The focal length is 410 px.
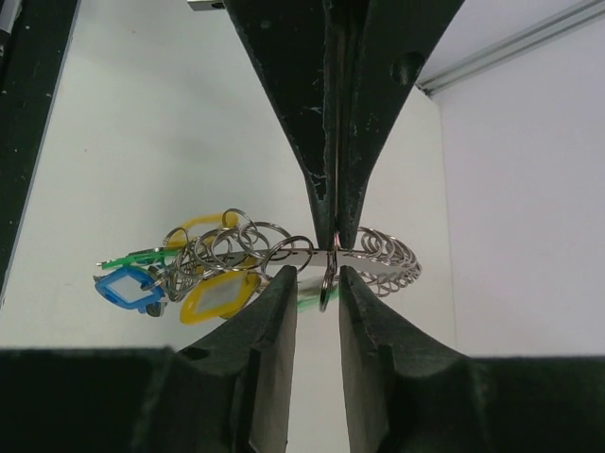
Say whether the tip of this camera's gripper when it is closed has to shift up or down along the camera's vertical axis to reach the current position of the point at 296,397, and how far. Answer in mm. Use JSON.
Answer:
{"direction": "down", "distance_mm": 183}

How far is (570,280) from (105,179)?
0.68 meters

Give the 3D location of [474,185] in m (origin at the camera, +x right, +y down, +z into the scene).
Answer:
(0.346, -0.083, 0.802)

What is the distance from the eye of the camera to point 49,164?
34.7 centimetres

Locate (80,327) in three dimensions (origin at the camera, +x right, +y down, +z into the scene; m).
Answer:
(-0.180, 0.082, 0.338)

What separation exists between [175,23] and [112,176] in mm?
204

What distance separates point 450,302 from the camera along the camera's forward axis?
0.77 m

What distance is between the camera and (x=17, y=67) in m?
0.36

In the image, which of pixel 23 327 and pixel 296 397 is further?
pixel 296 397

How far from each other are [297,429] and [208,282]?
14.38 inches

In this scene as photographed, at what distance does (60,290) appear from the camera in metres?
0.33

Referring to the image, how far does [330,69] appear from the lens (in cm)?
9.8

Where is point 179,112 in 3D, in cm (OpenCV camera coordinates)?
(-13.2, -12.2, 44.2)

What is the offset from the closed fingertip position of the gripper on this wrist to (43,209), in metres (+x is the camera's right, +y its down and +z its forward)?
(-0.215, -0.031, 0.187)

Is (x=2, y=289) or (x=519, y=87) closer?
(x=2, y=289)

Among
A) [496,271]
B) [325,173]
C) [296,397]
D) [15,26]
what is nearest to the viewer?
[325,173]

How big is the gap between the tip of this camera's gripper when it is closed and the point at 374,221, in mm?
513

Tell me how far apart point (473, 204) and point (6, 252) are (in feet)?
2.44

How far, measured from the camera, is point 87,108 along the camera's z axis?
37.8 centimetres

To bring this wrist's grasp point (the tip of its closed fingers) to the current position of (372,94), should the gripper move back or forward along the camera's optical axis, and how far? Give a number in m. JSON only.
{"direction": "back", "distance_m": 0.046}

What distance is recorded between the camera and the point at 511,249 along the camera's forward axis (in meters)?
0.72

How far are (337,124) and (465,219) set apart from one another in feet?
2.48

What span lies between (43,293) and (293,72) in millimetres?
317

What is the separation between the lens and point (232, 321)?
0.09m

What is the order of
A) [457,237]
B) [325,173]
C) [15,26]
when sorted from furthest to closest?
[457,237] → [15,26] → [325,173]

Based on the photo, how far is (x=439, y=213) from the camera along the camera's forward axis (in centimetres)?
80.7
